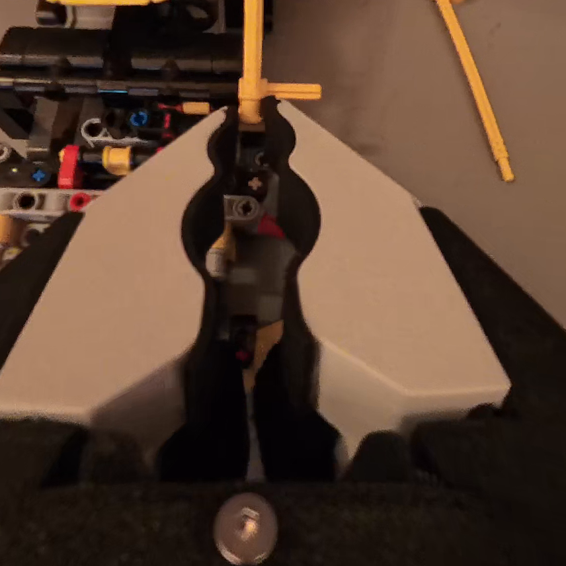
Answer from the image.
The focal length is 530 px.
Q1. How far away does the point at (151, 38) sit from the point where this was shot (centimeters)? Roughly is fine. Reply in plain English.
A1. Roughly 14cm from the viewpoint.

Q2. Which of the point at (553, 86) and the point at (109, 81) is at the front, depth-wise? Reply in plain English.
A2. I'd say the point at (109, 81).

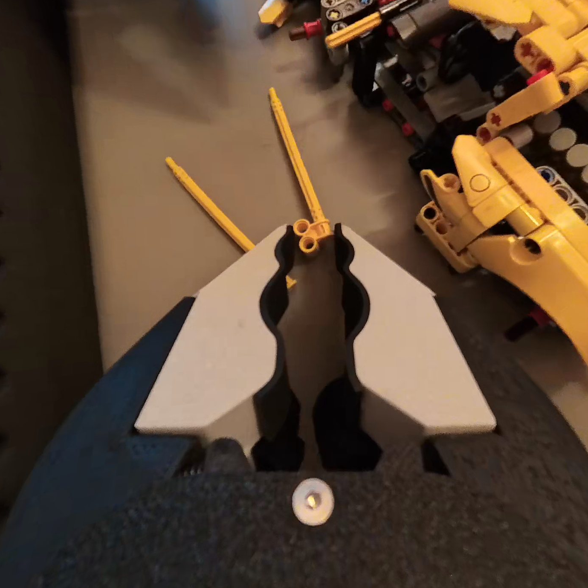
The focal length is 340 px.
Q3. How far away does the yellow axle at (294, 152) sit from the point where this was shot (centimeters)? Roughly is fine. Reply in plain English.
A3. Roughly 15cm from the viewpoint.

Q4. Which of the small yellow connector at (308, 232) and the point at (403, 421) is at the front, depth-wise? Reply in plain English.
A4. I'd say the point at (403, 421).

